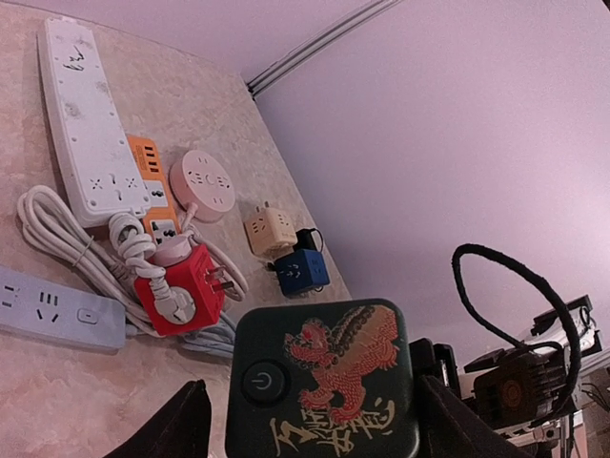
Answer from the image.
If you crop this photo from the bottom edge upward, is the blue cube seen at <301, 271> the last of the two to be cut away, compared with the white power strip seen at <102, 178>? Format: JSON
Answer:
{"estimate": "no"}
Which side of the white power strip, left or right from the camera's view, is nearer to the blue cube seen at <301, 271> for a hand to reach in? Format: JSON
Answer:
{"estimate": "right"}
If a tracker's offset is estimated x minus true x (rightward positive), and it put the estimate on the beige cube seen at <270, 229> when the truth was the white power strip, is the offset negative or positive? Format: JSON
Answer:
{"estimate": "positive"}
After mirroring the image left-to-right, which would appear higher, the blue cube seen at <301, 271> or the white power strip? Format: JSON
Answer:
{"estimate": "the white power strip"}
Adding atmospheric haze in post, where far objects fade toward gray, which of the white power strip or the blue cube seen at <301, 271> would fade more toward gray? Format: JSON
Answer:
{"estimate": "the blue cube"}
